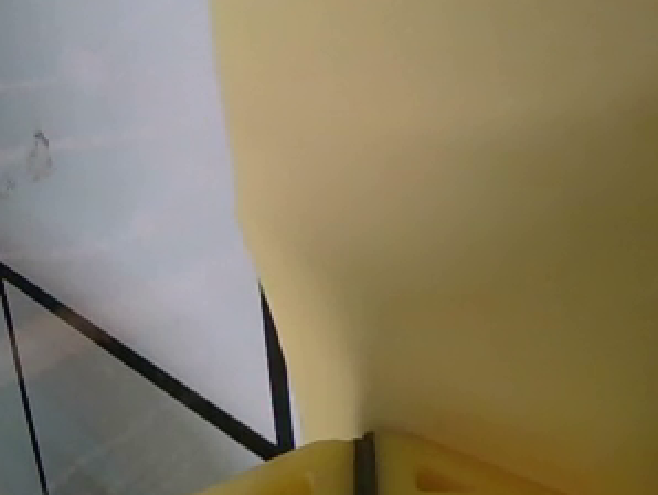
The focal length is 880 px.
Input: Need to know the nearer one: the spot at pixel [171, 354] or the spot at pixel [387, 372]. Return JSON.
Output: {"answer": "spot at pixel [387, 372]"}
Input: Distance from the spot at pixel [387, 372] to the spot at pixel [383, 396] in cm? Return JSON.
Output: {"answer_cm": 0.3}
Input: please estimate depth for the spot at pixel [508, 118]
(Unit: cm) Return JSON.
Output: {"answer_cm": 7.0}
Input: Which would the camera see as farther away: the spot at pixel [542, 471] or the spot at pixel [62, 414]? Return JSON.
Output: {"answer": "spot at pixel [62, 414]"}
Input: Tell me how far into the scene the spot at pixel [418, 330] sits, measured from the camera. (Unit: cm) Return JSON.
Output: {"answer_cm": 8.6}
